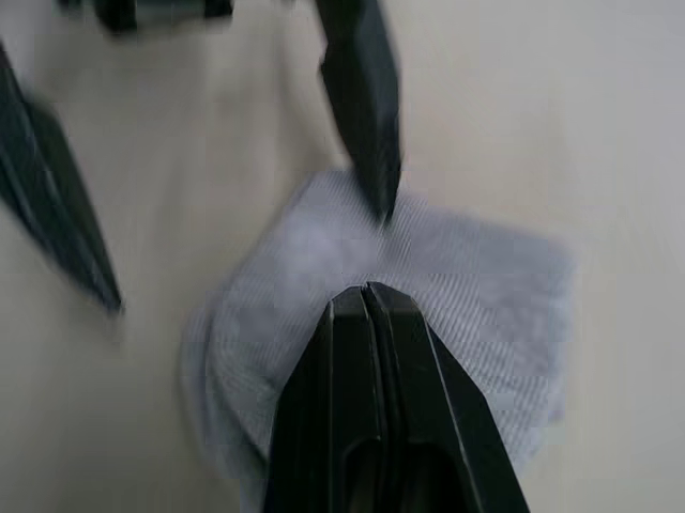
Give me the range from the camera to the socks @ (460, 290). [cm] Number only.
10.7
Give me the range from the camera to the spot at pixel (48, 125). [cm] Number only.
9.7
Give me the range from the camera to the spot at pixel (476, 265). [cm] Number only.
11.2
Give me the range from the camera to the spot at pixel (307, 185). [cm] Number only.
14.6
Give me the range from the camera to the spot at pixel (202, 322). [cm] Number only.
10.8
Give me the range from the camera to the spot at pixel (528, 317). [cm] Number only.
10.6
